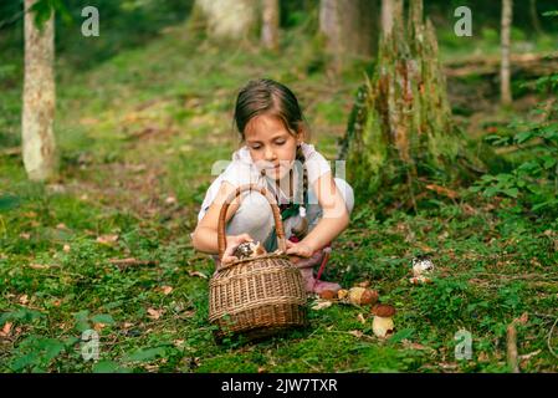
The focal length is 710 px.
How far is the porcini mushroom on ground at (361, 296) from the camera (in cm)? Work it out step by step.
Opposite edges: (347, 295), (378, 298)
Physical span ~ 15.9 cm
Apparent span = sqrt((378 - 347)**2 + (298 - 295)**2) = 31 px
Distance from the camera = focal length * physical span / apparent span = 710 * 15.9 / 31 = 364.2 cm
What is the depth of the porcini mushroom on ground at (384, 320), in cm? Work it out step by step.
Opposite edges: (383, 303), (383, 338)
Physical span ~ 16.3 cm
Apparent span = 338 - 303 = 35 px
Distance from the camera = focal length * physical span / apparent span = 710 * 16.3 / 35 = 330.7 cm
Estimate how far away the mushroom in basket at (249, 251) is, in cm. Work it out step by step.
Opposite edges: (233, 254), (264, 249)
Physical span ~ 15.4 cm
Apparent span = sqrt((264 - 233)**2 + (254 - 249)**2) = 31 px
Distance from the camera = focal length * physical span / apparent span = 710 * 15.4 / 31 = 352.7 cm
